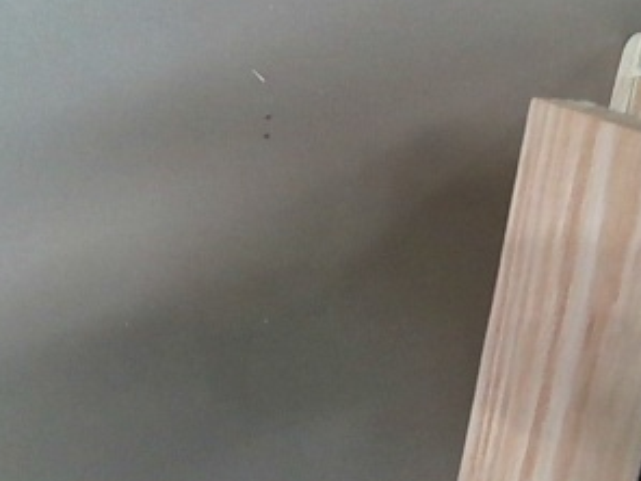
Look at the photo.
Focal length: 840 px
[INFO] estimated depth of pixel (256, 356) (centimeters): 37
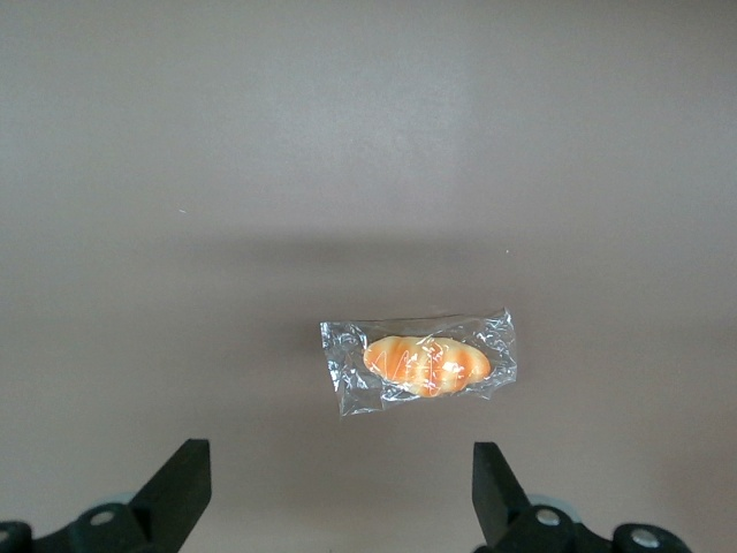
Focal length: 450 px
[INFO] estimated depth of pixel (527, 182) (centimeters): 45
